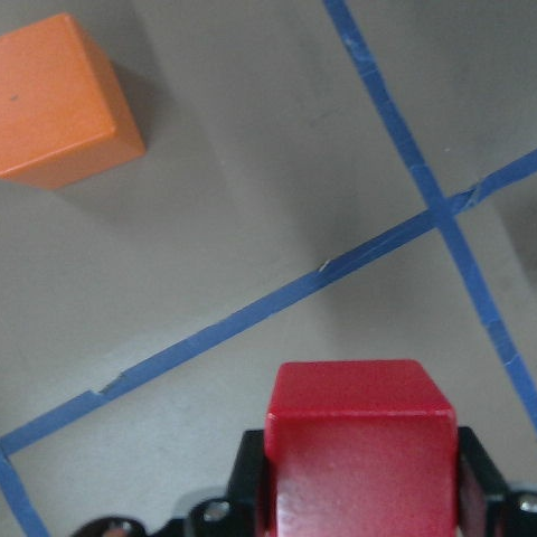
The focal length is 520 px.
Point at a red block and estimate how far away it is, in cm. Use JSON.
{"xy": [361, 433], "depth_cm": 13.4}
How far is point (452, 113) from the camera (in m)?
0.258
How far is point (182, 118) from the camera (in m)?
0.247
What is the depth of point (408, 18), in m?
0.253
